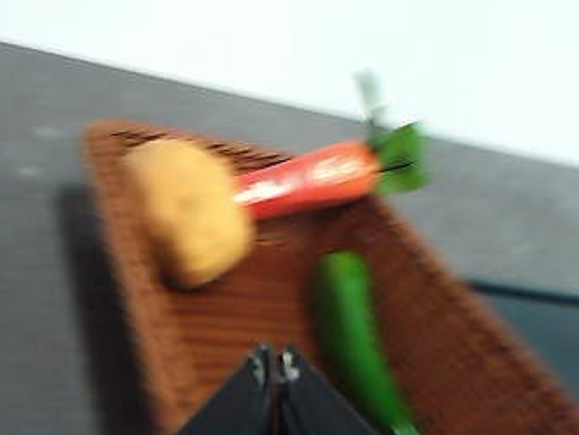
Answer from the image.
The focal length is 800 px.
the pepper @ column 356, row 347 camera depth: 38.4 centimeters
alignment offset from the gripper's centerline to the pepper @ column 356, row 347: right 3.9 centimeters / down 12.4 centimeters
